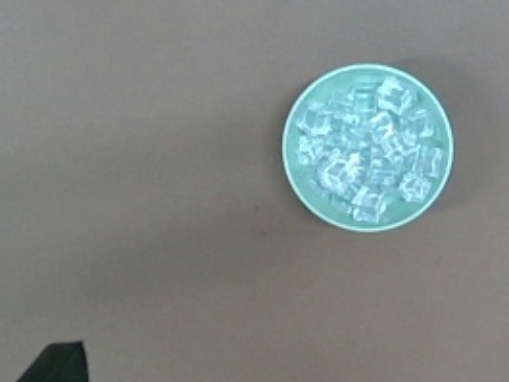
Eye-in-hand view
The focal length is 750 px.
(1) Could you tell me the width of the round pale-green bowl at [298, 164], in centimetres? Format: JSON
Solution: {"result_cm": 13.6}
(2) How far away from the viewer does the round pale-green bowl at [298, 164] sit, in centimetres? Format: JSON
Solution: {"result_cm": 60.0}
